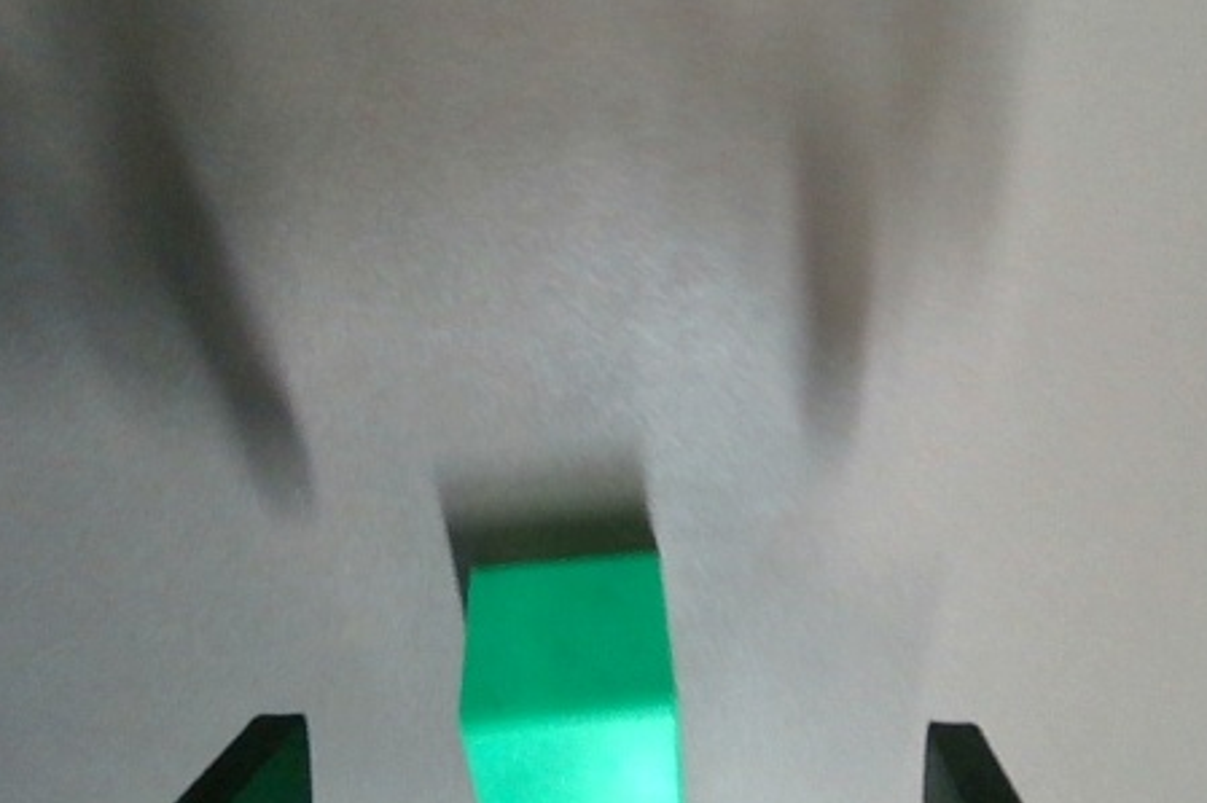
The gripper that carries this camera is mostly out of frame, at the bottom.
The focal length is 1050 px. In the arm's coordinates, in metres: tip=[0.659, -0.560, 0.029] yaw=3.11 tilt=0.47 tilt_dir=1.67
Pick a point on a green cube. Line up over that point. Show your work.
Green cube: pixel (571, 710)
Going straight down, the gripper lands at: (620, 786)
Error right in the image: about -0.006 m
Error up in the image: about 0.024 m
Image right, in the arm's axes = (cos(yaw), sin(yaw)) = (cos(3.11), sin(3.11)) = (-1.000, 0.032)
Image up, in the arm's axes = (-sin(yaw), cos(yaw)) = (-0.032, -1.000)
Move = error right * image right + error up * image up = -0.006 * (-1.000, 0.032) + 0.024 * (-0.032, -1.000) = (0.005, -0.024) m
Goal = tip + move = (0.659, -0.560) + (0.005, -0.024) = (0.664, -0.584) m
Distance to move = sqrt(0.005^2 + (-0.024)^2) = 0.025 m
Lined up before moving (within 0.02 m)? 0.025 >= 0.02, so no
